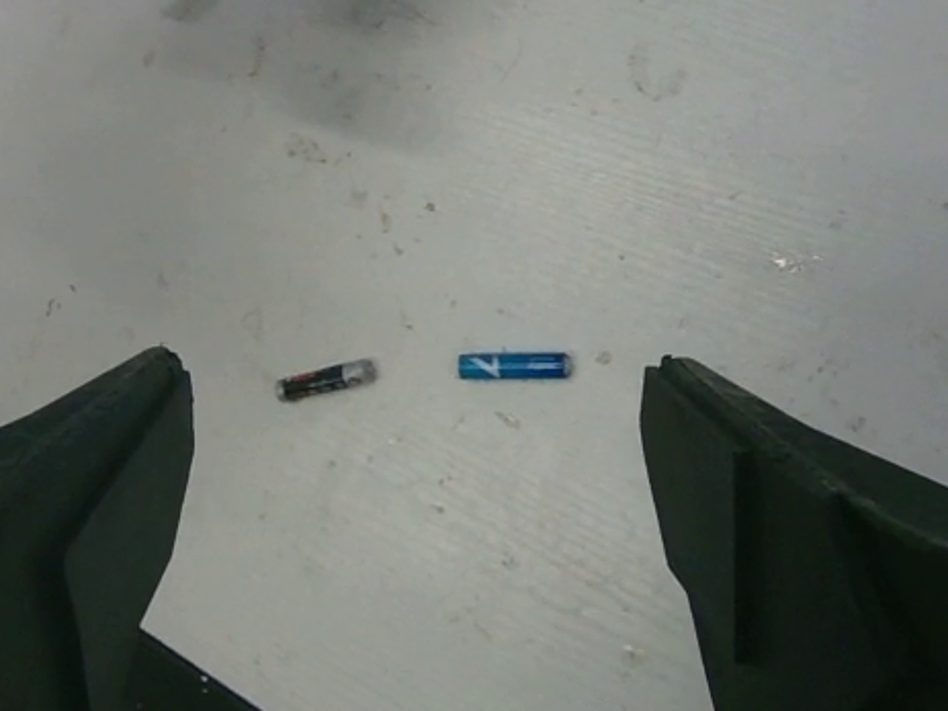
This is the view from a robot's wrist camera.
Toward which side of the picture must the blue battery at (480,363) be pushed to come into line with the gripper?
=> left
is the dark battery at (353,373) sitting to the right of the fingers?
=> No
